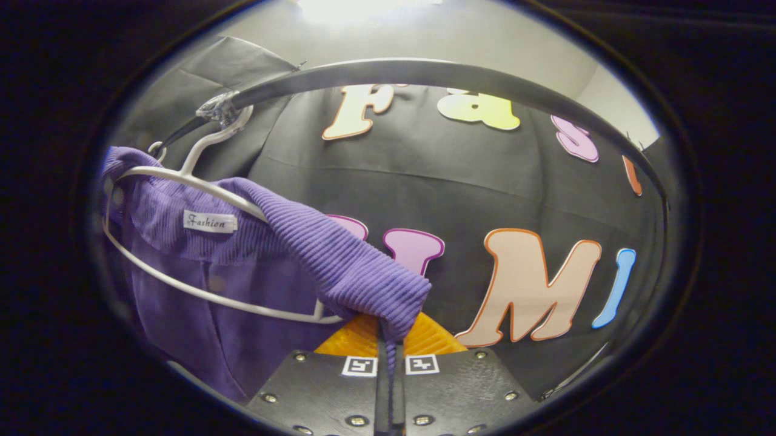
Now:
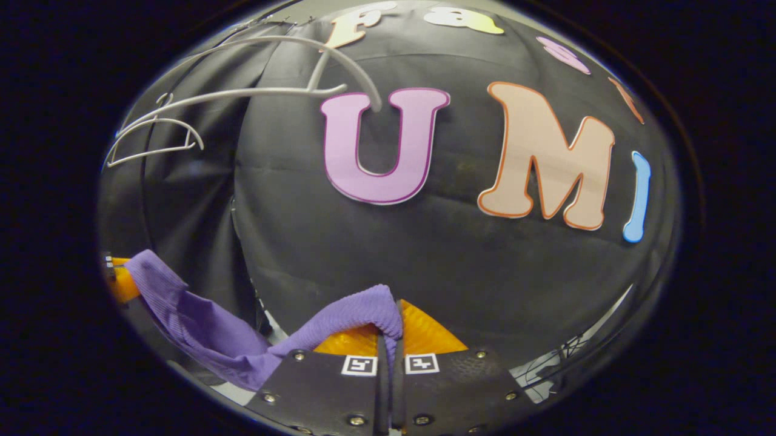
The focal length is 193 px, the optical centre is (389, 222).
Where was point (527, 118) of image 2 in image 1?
[515, 268]
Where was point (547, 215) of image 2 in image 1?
[514, 340]
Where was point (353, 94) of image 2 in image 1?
[350, 220]
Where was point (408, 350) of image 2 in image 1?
on the gripper
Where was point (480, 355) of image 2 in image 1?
on the gripper
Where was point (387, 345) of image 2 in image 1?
on the gripper
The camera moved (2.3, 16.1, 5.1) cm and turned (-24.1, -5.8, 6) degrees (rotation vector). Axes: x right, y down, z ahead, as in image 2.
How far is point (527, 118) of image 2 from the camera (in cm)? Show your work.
Match in image 1: (515, 268)
Lens distortion: too large to triangulate
Depth ≈ 23.6 cm
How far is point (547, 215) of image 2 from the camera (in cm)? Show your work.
Match in image 1: (514, 340)
Lens distortion: too large to triangulate
Depth ≈ 30.5 cm
